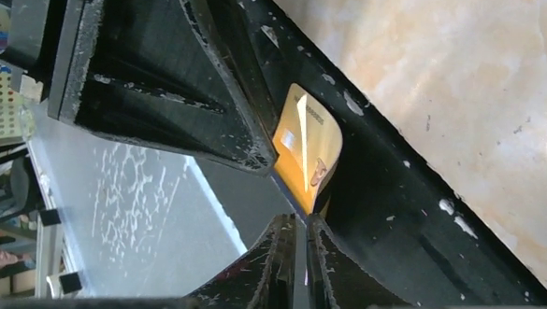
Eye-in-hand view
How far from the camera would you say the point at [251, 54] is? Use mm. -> About 188 mm.
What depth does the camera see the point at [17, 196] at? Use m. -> About 2.322 m.
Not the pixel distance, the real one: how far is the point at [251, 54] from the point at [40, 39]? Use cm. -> About 8.3 cm.
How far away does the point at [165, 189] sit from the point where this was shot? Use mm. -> About 324 mm.
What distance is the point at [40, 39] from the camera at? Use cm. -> About 13.7 cm.
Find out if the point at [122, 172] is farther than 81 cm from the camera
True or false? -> False.
